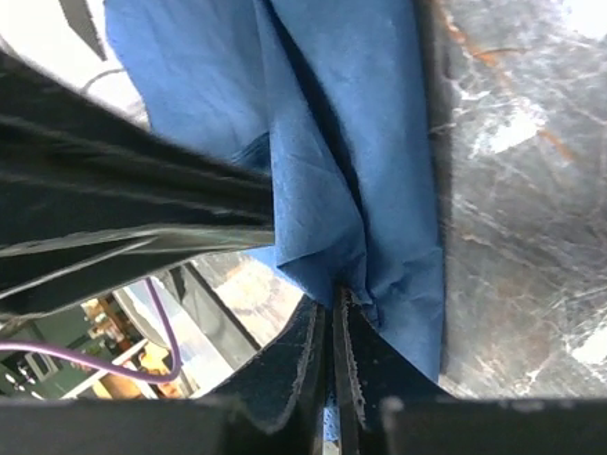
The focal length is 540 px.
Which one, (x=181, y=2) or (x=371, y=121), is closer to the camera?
(x=371, y=121)

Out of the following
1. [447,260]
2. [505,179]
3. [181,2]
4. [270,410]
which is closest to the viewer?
[270,410]

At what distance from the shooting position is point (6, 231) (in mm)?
100

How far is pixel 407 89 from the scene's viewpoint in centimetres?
9.8

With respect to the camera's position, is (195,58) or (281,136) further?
(195,58)

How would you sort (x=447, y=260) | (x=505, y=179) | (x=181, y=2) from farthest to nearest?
(x=181, y=2), (x=447, y=260), (x=505, y=179)

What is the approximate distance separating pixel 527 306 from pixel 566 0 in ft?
0.219

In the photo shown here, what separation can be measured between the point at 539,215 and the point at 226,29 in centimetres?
9.8

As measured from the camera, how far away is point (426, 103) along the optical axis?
10.5 centimetres

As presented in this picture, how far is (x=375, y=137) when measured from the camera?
107 millimetres

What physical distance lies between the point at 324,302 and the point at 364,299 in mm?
11

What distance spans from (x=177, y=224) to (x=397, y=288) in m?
0.055

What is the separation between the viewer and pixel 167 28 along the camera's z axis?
0.179 m

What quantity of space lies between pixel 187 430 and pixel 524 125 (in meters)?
0.077

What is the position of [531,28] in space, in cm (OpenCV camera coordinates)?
(3.4, -3.0, 7.8)

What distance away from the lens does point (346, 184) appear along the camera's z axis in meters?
0.117

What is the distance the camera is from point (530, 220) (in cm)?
10.0

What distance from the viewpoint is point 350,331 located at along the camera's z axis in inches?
4.30

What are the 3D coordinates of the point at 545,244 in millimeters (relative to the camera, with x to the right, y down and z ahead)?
(46, 3, 101)

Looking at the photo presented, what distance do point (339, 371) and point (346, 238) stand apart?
0.040 meters

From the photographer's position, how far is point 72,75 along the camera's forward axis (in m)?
0.350

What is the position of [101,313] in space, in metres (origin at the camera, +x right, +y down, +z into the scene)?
(-1.688, 0.719, 4.647)

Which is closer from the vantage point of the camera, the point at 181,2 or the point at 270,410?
the point at 270,410
